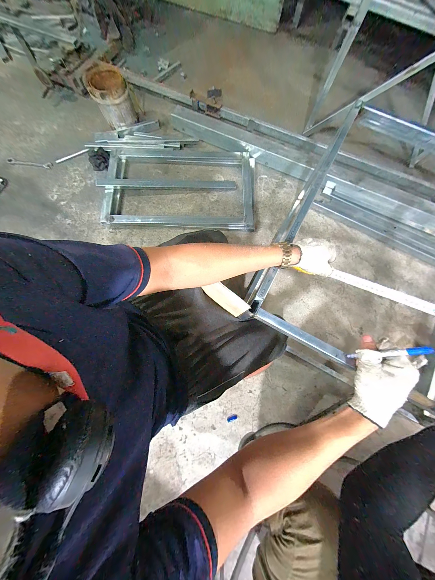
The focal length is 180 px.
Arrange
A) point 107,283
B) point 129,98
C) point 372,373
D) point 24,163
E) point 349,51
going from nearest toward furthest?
point 107,283, point 372,373, point 349,51, point 129,98, point 24,163

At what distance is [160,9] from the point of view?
1.044 meters

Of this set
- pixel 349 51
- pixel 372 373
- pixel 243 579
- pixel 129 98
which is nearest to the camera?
pixel 372 373

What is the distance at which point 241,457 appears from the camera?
0.324m

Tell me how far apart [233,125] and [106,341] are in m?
1.049

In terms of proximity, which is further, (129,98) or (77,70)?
(77,70)

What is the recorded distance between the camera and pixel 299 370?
71.2cm

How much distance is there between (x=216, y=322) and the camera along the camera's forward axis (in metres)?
0.547

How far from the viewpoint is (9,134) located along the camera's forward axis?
927mm

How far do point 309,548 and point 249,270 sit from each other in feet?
1.618

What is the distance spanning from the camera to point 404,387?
0.953 ft

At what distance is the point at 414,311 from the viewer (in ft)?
2.446

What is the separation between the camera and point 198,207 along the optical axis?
0.864 m

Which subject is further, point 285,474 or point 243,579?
point 243,579

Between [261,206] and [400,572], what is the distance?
98.5 centimetres

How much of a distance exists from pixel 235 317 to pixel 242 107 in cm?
111.1

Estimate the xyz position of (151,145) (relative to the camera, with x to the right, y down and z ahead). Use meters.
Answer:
(-0.329, -0.720, 0.912)

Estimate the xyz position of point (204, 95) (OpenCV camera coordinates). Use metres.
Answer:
(-0.062, -0.906, 0.856)

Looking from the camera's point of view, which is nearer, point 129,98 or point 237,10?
point 129,98

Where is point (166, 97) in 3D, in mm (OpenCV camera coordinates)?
(-274, -1040, 990)

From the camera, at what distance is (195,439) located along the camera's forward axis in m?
0.657

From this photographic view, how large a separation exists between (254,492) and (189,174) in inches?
42.30

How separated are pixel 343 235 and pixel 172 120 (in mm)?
994
